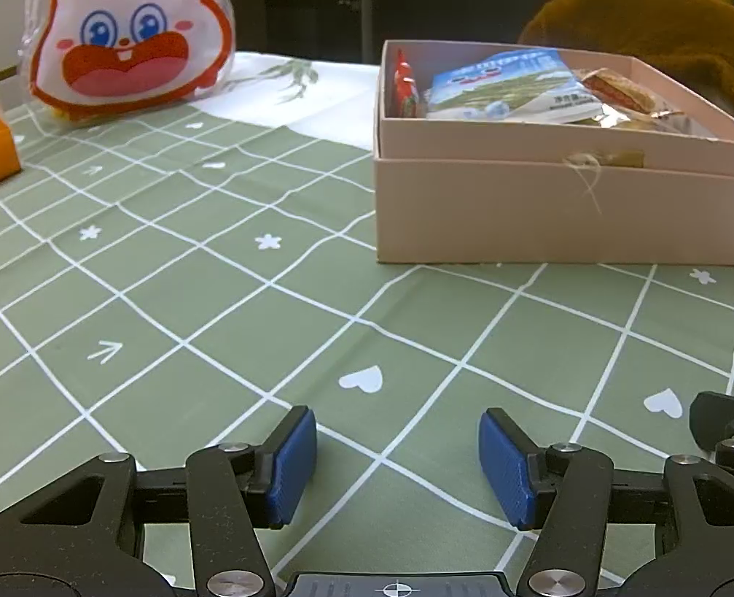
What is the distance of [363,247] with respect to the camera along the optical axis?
261mm

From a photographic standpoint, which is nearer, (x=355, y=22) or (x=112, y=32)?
(x=112, y=32)

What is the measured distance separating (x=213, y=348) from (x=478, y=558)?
0.416ft

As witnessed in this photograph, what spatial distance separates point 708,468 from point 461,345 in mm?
124

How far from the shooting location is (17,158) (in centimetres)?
37.6

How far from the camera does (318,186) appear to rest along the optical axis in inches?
12.51

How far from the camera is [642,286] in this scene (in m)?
0.229

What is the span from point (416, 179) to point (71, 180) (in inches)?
10.68

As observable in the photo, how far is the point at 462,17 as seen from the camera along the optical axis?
6.380 feet

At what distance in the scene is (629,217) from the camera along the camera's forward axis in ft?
0.753

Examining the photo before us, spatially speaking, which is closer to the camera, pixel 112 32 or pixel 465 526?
pixel 465 526

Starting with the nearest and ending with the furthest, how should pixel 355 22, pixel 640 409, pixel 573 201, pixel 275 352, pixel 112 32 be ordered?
pixel 640 409 < pixel 275 352 < pixel 573 201 < pixel 112 32 < pixel 355 22

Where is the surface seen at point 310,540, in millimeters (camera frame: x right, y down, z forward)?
(-16, 67, 141)

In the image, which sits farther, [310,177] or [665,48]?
[665,48]

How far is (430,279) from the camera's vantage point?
238 millimetres

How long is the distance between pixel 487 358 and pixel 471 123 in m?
0.094

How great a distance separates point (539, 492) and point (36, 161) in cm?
45.2

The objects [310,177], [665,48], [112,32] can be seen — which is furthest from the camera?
[665,48]

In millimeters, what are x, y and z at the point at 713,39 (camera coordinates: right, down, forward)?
(451, -340, 551)

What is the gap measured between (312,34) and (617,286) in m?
2.344

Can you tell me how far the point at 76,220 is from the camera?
30.1 cm

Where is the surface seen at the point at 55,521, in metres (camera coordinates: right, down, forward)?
(-0.053, 0.037, 0.076)

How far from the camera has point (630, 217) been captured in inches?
9.03
